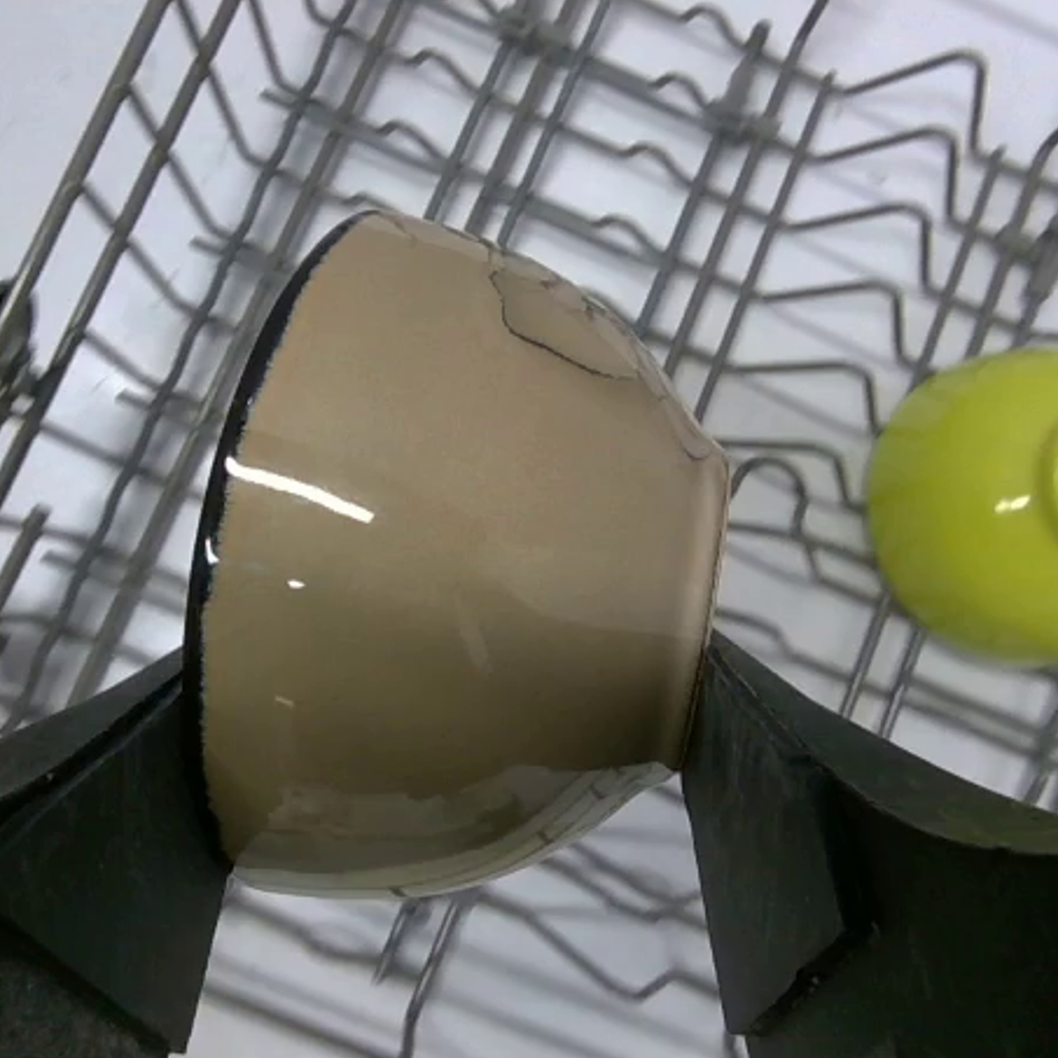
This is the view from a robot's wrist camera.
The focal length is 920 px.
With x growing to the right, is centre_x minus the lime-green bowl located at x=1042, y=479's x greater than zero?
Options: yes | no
no
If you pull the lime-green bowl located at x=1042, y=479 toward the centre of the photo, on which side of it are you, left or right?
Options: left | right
left
